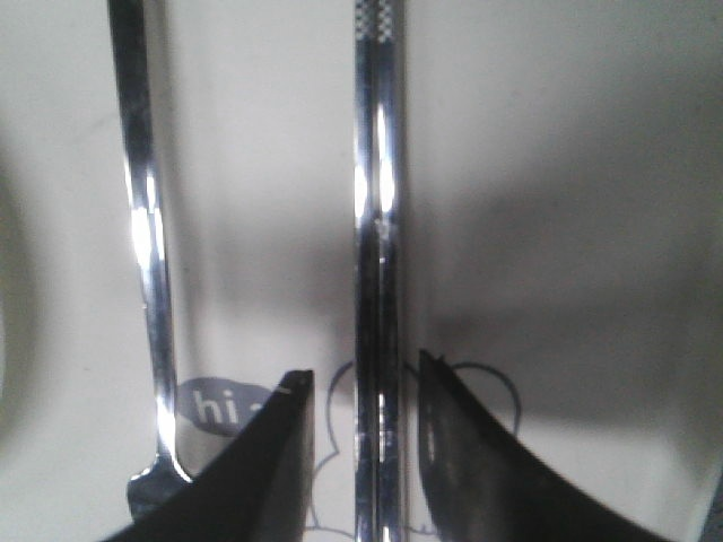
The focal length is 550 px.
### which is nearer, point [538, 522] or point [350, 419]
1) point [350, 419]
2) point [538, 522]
2

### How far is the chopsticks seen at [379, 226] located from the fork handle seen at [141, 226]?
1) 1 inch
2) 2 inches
2

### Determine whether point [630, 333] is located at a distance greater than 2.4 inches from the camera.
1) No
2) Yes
2

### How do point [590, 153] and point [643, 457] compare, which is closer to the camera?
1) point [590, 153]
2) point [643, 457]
1

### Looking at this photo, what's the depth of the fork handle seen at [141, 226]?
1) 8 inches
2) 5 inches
2

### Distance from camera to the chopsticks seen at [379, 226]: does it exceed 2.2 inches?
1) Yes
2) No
1

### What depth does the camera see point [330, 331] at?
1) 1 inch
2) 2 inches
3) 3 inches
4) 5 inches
4

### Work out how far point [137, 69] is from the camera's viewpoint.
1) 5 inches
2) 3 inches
1

